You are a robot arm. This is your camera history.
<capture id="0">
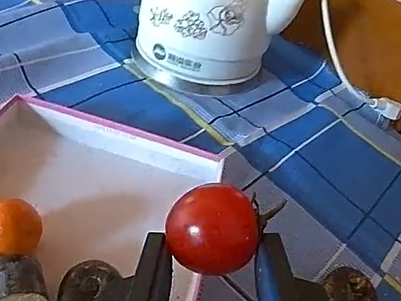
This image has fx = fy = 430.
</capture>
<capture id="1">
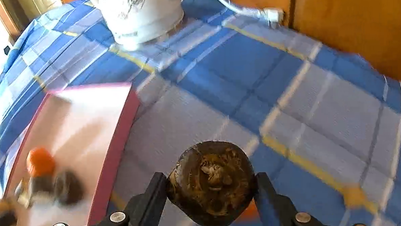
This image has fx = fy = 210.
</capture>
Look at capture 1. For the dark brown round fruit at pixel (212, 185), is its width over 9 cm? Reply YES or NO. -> NO.
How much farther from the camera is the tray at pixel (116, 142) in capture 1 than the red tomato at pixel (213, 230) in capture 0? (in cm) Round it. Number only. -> 11
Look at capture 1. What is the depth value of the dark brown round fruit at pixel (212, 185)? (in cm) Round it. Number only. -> 10
